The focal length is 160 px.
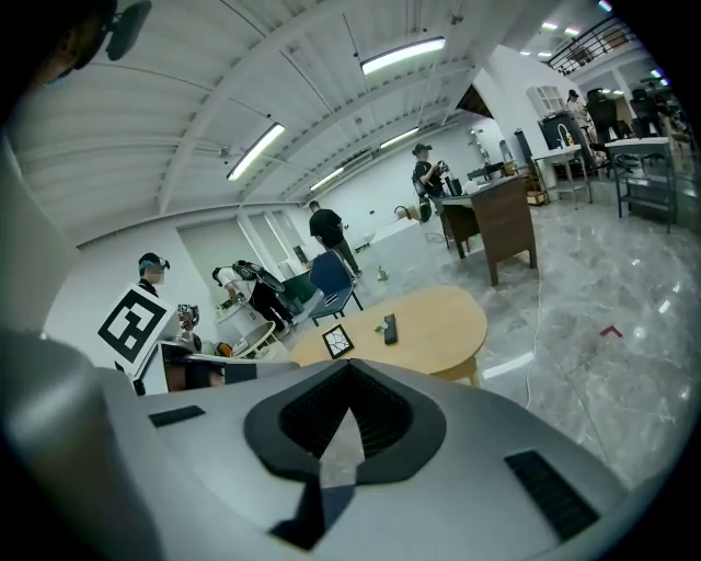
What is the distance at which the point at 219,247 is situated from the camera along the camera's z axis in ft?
9.594

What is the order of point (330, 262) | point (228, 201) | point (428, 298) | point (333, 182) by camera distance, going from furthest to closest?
point (333, 182) → point (228, 201) → point (330, 262) → point (428, 298)

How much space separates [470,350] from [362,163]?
5.523 metres

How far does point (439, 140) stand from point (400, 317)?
550.0 centimetres

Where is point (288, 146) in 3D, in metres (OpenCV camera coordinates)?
(-1.131, -2.575, 2.569)

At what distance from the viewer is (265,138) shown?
1.636m

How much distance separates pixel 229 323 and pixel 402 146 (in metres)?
5.967

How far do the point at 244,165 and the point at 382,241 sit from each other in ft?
7.748

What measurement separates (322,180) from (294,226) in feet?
5.702

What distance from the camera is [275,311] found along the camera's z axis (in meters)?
2.682

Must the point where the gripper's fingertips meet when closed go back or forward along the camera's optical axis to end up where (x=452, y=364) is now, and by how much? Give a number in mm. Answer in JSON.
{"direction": "forward", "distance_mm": 286}

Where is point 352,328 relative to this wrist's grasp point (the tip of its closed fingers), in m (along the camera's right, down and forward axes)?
(0.032, 0.203, 0.743)

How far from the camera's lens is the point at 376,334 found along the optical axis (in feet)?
2.301

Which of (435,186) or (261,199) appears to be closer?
(435,186)

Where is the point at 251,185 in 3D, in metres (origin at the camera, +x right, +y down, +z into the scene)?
(-2.142, -2.101, 3.087)

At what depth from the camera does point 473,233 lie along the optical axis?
1.527 meters

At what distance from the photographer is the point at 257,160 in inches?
97.92

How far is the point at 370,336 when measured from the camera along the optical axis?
708 millimetres

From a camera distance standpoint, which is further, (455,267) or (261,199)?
(261,199)

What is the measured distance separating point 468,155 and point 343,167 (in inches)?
145.56

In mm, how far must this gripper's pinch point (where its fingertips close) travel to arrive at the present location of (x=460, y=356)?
477

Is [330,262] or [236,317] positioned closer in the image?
[330,262]

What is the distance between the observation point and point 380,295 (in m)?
2.071

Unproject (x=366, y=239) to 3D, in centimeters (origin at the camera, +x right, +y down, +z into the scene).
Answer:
(64.4, -136.9, 547.4)

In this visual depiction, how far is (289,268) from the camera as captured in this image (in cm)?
448.7

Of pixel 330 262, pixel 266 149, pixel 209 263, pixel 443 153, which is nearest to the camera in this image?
pixel 330 262

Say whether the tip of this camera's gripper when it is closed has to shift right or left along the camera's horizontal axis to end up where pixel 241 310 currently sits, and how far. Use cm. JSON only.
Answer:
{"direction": "left", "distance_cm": 156.8}
